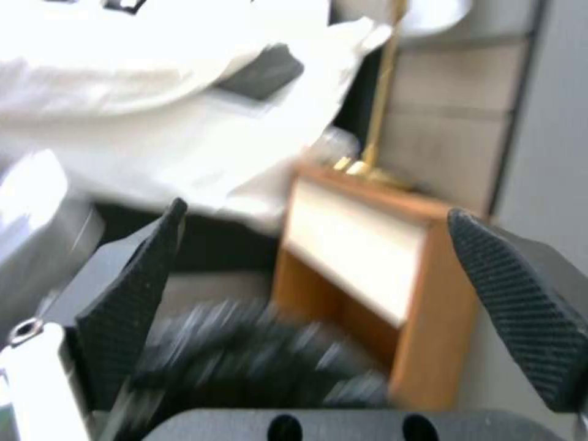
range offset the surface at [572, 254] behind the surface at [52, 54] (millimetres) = 119
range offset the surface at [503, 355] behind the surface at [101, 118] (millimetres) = 146
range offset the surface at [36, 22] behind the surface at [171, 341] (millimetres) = 283
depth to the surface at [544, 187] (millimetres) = 618
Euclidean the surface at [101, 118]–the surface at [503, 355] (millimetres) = 908
